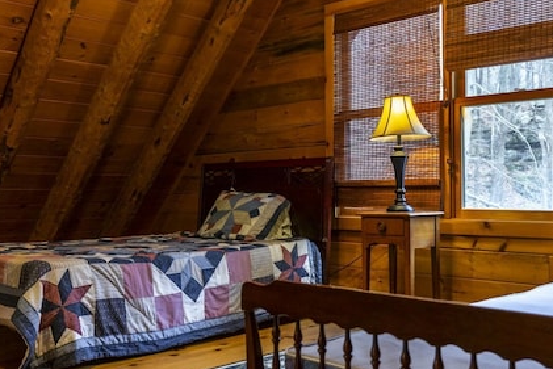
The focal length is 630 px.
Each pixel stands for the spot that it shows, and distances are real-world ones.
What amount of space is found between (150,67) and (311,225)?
5.39 feet

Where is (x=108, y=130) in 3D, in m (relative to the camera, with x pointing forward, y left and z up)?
(4.60, 1.19, 0.39)

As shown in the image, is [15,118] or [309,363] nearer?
[309,363]

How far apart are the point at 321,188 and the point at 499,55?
4.92 feet

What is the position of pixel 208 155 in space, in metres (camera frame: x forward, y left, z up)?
(5.51, 0.59, 0.25)

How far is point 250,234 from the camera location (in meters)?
4.20

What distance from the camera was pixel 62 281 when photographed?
9.78 feet

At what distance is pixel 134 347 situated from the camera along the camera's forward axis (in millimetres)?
3193

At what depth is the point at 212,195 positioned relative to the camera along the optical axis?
520 centimetres

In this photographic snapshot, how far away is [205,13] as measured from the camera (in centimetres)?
454

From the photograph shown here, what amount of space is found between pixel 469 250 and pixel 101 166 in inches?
119

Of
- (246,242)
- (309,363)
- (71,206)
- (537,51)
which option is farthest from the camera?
(71,206)

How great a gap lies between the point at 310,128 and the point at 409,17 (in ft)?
3.61

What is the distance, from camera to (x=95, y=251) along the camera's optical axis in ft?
11.7

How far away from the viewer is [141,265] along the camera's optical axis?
3.27m

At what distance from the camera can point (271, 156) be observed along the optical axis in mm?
4918

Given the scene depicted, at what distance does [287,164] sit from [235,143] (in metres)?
0.77

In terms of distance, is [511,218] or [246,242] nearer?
[511,218]

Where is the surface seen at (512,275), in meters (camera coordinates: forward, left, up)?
(3.39, -1.29, -0.50)

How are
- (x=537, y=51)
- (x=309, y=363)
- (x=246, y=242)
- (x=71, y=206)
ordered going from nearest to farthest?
(x=309, y=363)
(x=537, y=51)
(x=246, y=242)
(x=71, y=206)

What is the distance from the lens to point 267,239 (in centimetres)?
415

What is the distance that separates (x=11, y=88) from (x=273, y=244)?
77.9 inches

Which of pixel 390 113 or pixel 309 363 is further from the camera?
pixel 390 113
